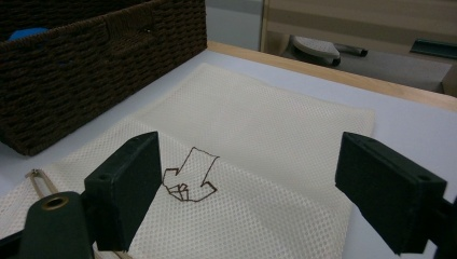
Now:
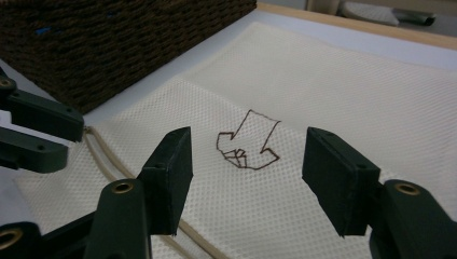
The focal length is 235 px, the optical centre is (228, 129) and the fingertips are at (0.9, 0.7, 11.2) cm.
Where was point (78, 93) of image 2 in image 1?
[26, 136]
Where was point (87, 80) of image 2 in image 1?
[37, 123]
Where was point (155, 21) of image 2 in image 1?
[108, 65]
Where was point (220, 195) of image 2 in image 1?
[163, 228]
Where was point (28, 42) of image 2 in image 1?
out of view
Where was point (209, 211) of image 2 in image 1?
[153, 243]
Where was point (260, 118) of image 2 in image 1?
[201, 154]
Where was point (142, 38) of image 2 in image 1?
[95, 81]
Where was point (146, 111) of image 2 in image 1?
[97, 151]
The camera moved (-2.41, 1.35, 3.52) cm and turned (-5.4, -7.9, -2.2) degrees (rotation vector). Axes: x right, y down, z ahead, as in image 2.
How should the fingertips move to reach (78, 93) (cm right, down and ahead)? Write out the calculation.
Match in image 1: (26, 136)
Lens distortion: small
Without the rotation = (26, 136) rotated by (5.4, 7.9, 2.2) degrees = (76, 108)
Shift in y = 108 − 93 = 15 px
Pixels from centre = 108 − 129 = -21 px
Depth = (focal length × move down − pixels from centre × move ahead) ÷ shift = (235 × 1.35 − (-21) × 3.52) ÷ 15 = (317.25 − (-73.92)) ÷ 15 = 391.17 ÷ 15 = 26.1 cm
Right of the camera = (x − centre x) × depth ÷ focal length = (78 − 228) × 26.1 ÷ 235 = -16.7 cm
Down from the camera = (y − centre y) × depth ÷ focal length = (93 − 129) × 26.1 ÷ 235 = -4.0 cm
From the fingertips = (right, down, depth) − fingertips = (-16.7, -4.0, 26.1) − (0.9, 0.7, 11.2) = (-17.6, -4.7, 14.9) cm
Between the fingers? no
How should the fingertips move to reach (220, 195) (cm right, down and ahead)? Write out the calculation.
Match in image 1: (163, 228)
Lens distortion: small
Without the rotation = (163, 228) rotated by (5.4, 7.9, 2.2) degrees = (195, 199)
Shift in x = 195 − 220 = -25 px
Pixels from centre = 195 − 228 = -33 px
Depth = (focal length × move right − pixels from centre × move ahead) ÷ shift = (235 × (-2.41) − (-33) × 3.52) ÷ (-25) = (-566.35 − (-116.16)) ÷ (-25) = -450.19 ÷ (-25) = 18.0 cm
Right of the camera = (x − centre x) × depth ÷ focal length = (220 − 228) × 18.0 ÷ 235 = -0.6 cm
Down from the camera = (y − centre y) × depth ÷ focal length = (195 − 129) × 18.0 ÷ 235 = 5.1 cm
From the fingertips = (right, down, depth) − fingertips = (-0.6, 5.1, 18.0) − (0.9, 0.7, 11.2) = (-1.5, 4.4, 6.8) cm
Between the fingers? no
